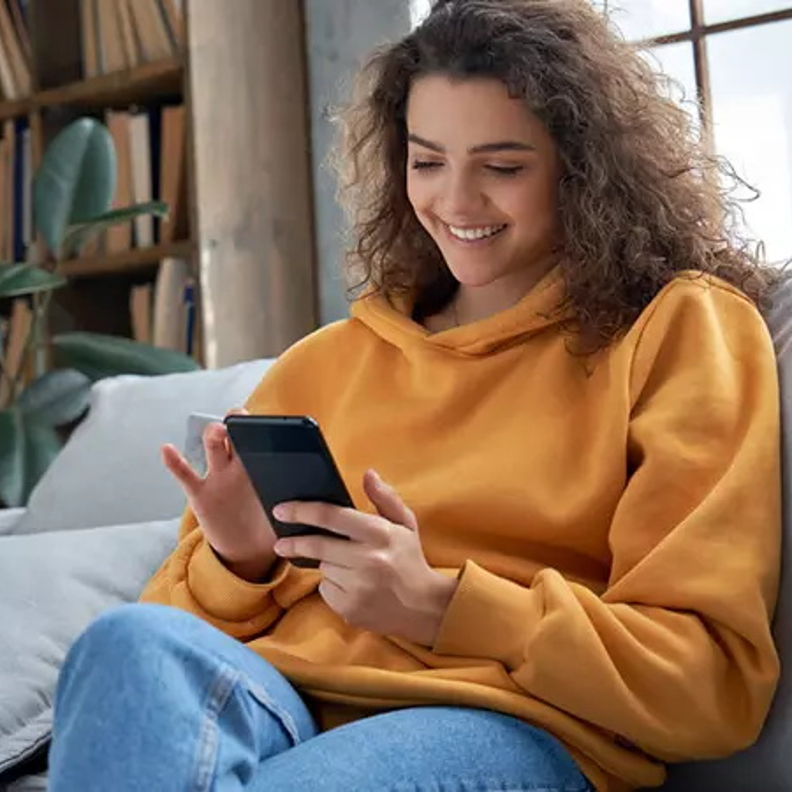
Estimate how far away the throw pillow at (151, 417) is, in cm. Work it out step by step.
Endpoints: (16, 531), (271, 361)
Physical size ≈ 39.1 cm
Size in pixels = √((271 - 16)² + (531 - 361)²) = 306 px
Focal length ≈ 1390 px
Depth = focal length · physical size / size in pixels = 1390 · 39.1 / 306 = 177.6 cm
